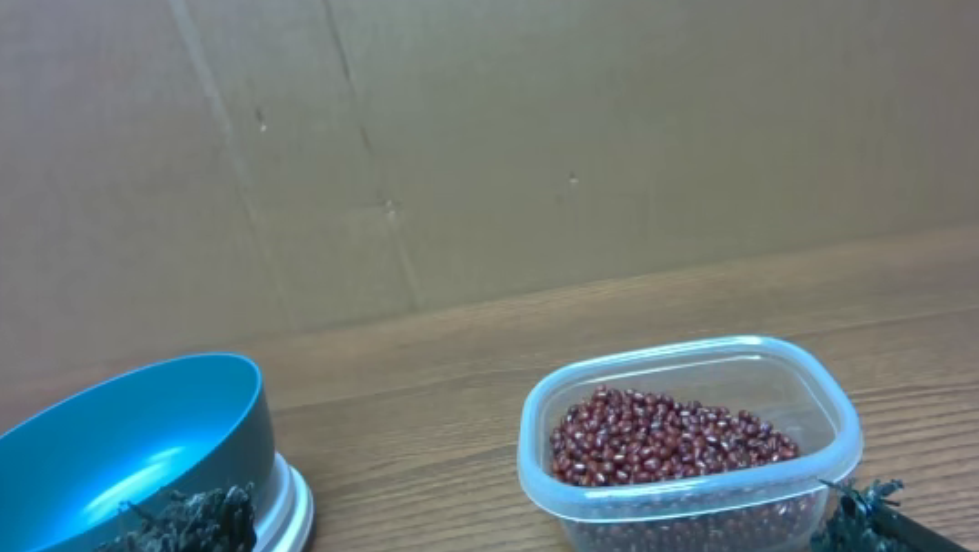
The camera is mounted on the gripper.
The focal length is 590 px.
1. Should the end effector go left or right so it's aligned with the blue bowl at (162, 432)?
left
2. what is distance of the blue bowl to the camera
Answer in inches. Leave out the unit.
15.4
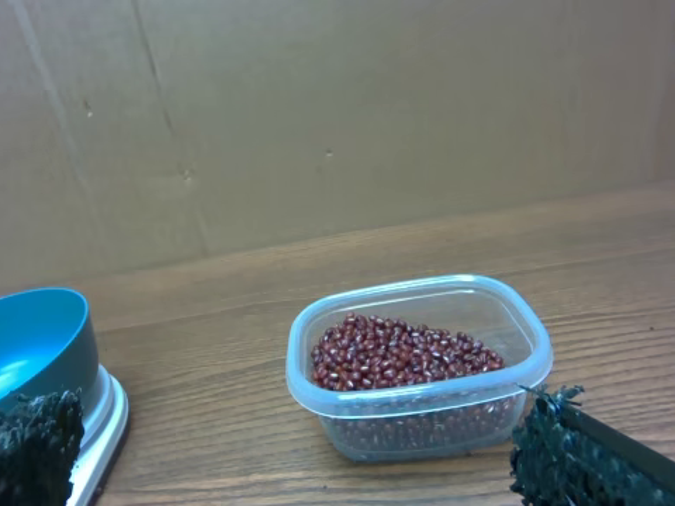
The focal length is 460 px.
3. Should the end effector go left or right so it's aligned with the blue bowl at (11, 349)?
left
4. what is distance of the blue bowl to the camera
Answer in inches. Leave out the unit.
15.4
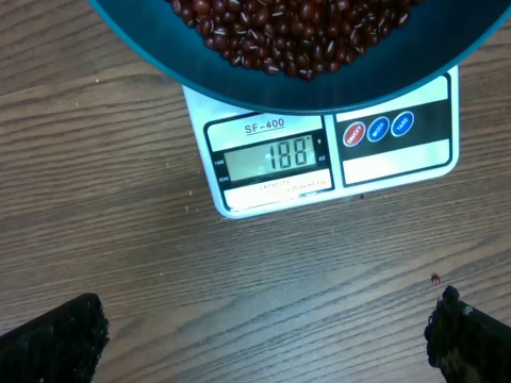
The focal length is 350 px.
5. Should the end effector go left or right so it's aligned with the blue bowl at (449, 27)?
right
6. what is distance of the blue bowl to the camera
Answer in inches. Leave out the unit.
5.3
